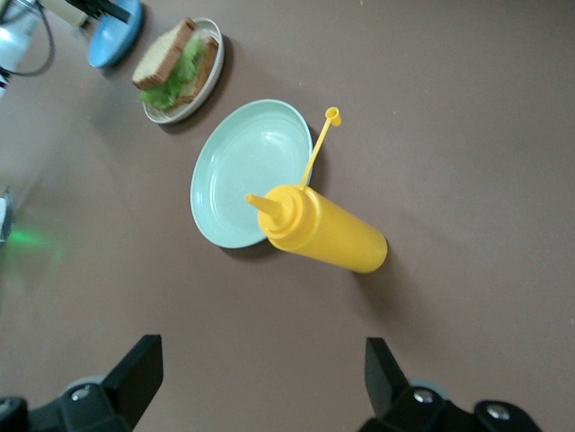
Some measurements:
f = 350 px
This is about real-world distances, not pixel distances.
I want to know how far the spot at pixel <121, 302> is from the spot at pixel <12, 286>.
around 47.1 centimetres

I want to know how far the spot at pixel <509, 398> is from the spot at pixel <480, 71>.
around 28.3 centimetres

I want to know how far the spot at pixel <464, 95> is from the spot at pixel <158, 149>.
around 49.1 centimetres

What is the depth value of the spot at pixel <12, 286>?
around 81.7 centimetres

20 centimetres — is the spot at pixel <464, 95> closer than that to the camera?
no

